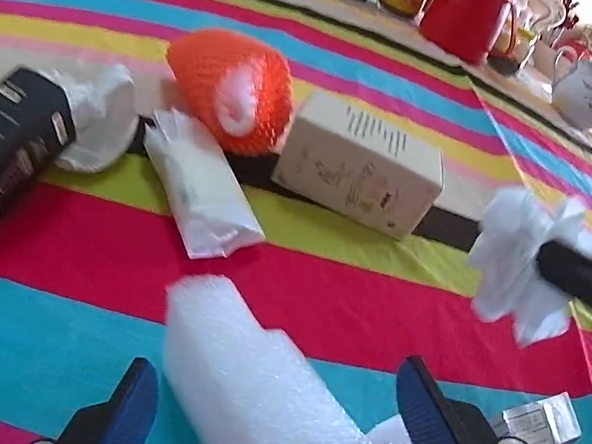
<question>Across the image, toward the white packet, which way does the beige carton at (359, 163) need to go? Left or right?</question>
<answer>left</answer>
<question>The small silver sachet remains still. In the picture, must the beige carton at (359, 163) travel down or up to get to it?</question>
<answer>down</answer>
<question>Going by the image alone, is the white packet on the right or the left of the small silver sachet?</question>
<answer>left</answer>
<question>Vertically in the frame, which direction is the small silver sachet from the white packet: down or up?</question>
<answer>down</answer>
